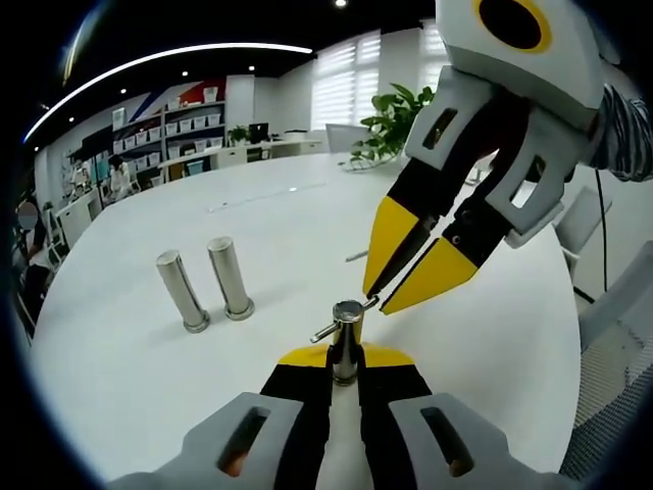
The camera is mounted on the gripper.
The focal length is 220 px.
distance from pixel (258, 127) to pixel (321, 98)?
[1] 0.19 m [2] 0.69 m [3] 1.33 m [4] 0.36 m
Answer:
3
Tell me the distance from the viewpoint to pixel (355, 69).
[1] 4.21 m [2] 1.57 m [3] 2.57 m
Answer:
3
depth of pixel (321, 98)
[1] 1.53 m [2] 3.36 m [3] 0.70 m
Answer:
2
